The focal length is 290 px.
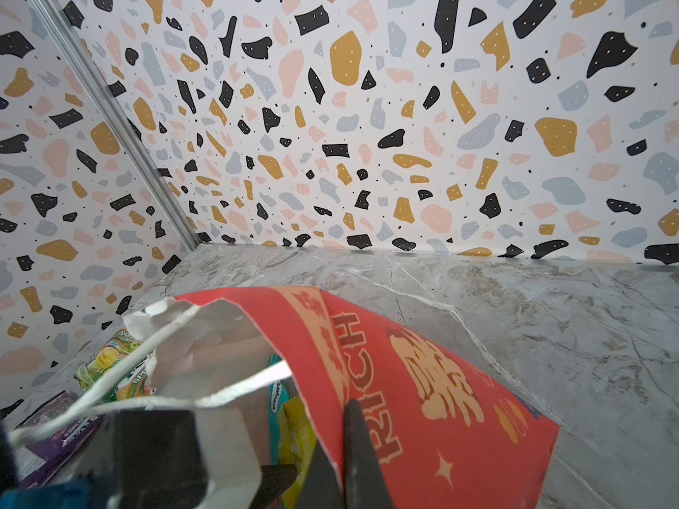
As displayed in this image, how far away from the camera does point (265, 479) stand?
173 mm

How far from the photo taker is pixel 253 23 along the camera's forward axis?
1.510ft

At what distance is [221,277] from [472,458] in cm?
65.3

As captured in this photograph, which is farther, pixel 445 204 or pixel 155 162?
pixel 155 162

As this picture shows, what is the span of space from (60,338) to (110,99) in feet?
1.66

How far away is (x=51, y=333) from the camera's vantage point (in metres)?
0.60

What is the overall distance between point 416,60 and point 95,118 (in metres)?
0.71

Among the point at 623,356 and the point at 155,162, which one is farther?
the point at 155,162

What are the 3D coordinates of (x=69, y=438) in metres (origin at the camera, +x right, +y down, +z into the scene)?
(-0.377, 0.241, 0.406)

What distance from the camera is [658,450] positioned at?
26.0cm

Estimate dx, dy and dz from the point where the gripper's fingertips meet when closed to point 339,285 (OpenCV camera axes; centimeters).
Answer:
(0.1, 0.5, 45.1)

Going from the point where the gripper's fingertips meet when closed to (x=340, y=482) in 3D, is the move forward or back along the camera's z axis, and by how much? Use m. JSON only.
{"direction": "back", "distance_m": 0.031}

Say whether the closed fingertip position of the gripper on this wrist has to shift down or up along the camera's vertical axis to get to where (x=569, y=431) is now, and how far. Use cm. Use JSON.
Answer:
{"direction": "down", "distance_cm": 11.9}

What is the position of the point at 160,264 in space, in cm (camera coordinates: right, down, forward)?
(-49.3, 2.7, 79.5)

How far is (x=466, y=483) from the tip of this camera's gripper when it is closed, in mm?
48

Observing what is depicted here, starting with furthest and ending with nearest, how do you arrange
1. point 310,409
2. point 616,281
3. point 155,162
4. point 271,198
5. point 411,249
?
point 155,162 > point 271,198 > point 411,249 > point 616,281 > point 310,409

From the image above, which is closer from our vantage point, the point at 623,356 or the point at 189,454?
the point at 189,454

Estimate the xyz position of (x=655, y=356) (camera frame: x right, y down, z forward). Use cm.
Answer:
(36.1, 10.9, 31.9)

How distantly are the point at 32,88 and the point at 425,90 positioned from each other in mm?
744

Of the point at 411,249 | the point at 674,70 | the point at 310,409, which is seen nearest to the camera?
the point at 310,409

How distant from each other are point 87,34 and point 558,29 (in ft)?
2.72

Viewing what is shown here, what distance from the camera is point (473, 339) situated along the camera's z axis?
39.1 centimetres

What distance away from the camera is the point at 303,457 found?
0.655 ft

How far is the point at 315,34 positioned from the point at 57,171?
23.52 inches

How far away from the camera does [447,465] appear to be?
95 mm

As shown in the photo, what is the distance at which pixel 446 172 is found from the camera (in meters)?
0.48

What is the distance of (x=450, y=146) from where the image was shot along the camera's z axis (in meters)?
0.45
